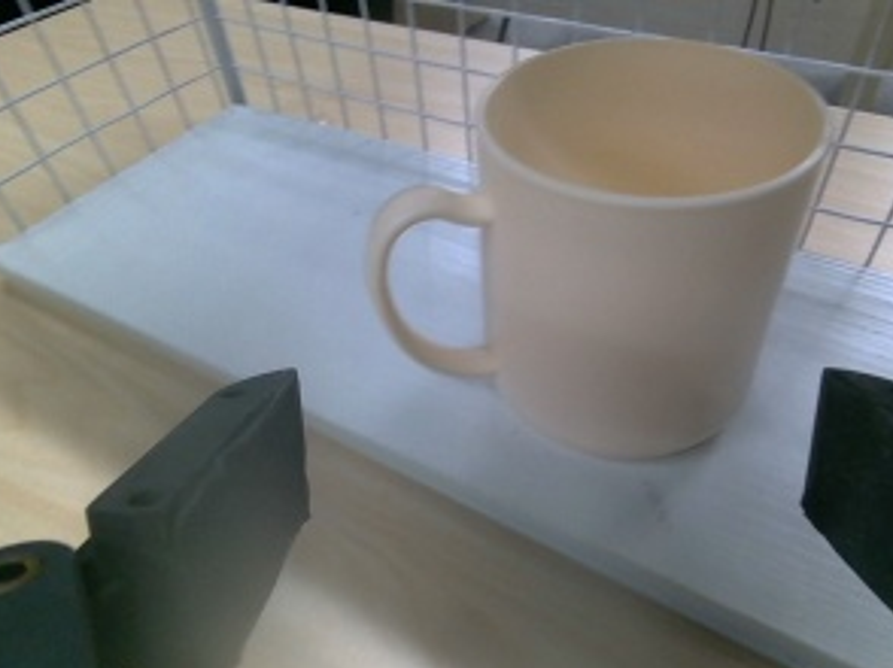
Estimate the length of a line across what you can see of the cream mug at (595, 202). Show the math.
True size ≈ 11.0 cm
Edges: (525, 415), (650, 40)
Apparent size = sqrt((650 - 525)^2 + (415 - 40)^2) = 395 px
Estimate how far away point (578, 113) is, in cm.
18.8
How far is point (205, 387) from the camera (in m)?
0.25
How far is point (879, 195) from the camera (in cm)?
30.1
